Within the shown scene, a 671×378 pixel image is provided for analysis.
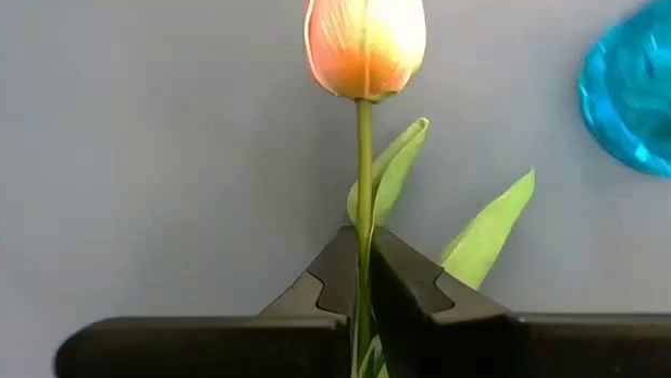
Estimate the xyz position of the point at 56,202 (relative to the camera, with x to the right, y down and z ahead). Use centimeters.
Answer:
(-9.9, 0.5, 12.3)

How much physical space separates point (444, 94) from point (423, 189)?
3.6cm

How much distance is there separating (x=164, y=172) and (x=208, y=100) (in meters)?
0.030

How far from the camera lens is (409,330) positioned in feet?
0.220

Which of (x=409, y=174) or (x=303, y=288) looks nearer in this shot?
(x=303, y=288)

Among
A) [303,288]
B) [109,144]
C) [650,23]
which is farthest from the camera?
[109,144]

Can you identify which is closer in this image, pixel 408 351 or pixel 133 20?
pixel 408 351

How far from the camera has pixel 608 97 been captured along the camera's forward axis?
113mm

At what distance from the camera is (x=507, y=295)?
0.392 ft

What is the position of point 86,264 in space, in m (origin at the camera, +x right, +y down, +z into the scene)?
(-0.086, 0.026, 0.121)

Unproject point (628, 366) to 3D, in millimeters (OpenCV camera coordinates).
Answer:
(29, 18, 35)

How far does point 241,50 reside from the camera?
129 millimetres

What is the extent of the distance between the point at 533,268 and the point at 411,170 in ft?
0.175

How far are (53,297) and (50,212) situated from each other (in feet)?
0.096

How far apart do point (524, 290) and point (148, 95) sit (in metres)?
0.150

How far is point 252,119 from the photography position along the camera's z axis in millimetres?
126

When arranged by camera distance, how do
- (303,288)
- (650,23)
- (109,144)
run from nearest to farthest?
(303,288), (650,23), (109,144)

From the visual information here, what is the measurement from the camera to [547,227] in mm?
122

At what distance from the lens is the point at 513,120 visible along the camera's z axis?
0.126 metres

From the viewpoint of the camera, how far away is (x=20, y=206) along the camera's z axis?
0.403 ft

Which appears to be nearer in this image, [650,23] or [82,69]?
[650,23]

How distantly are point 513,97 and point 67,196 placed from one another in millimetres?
164

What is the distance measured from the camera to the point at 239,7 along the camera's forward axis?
0.131 m
